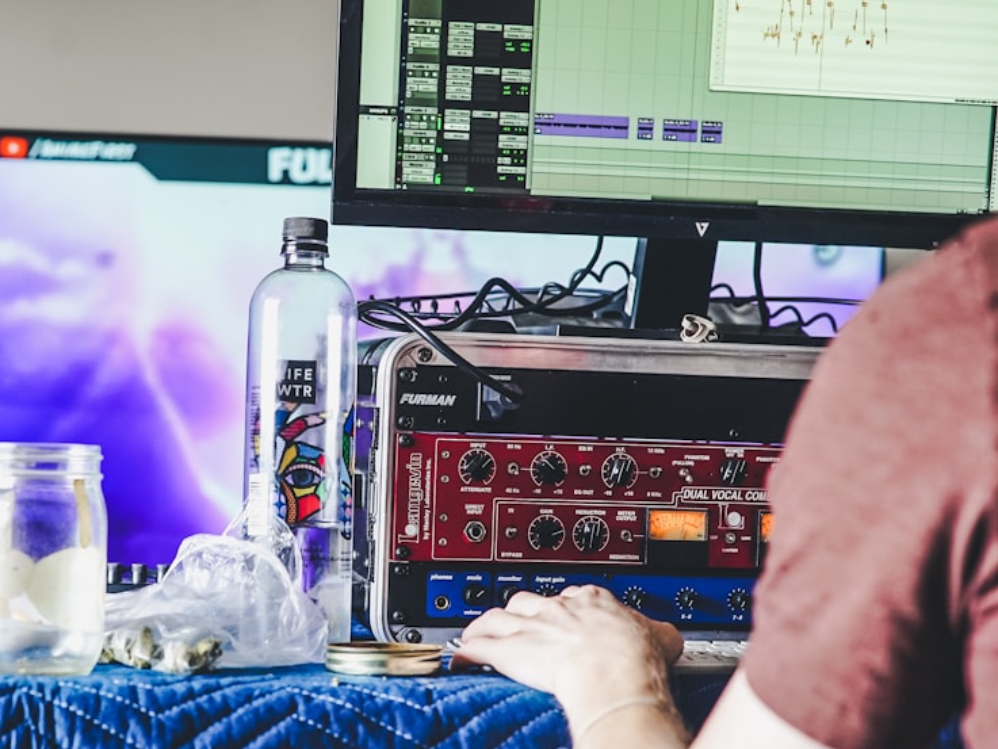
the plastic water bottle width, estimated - 0.07 metres.
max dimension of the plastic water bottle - 0.28 metres.
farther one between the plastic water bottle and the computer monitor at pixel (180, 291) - The computer monitor.
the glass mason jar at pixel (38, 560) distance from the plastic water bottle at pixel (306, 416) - 0.23 metres.
